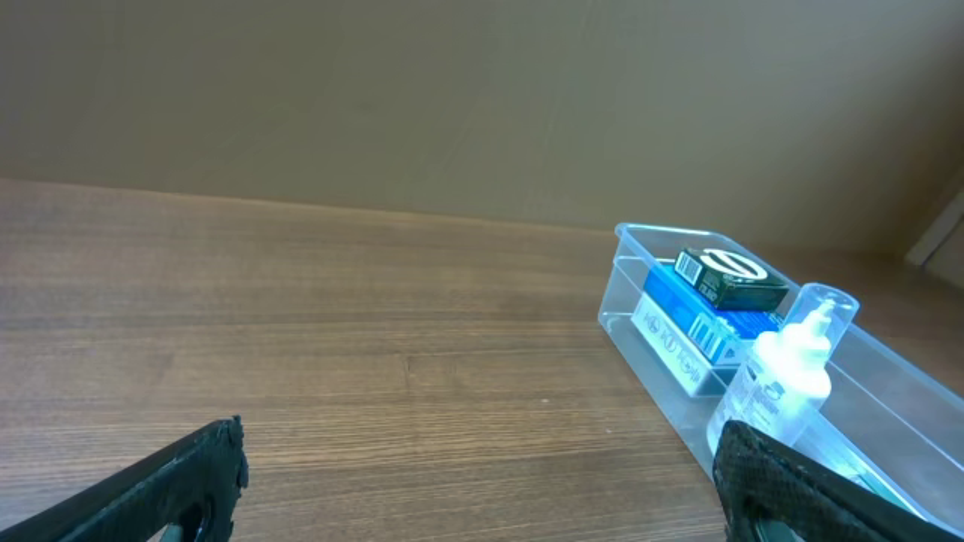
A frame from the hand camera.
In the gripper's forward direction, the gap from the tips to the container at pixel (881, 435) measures 7.3 inches.
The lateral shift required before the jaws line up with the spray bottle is 7.1 inches to the right.
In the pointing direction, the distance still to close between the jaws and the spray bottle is 6.4 inches.
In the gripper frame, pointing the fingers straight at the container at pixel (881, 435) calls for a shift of 11.0 inches to the right and 7.1 inches down.
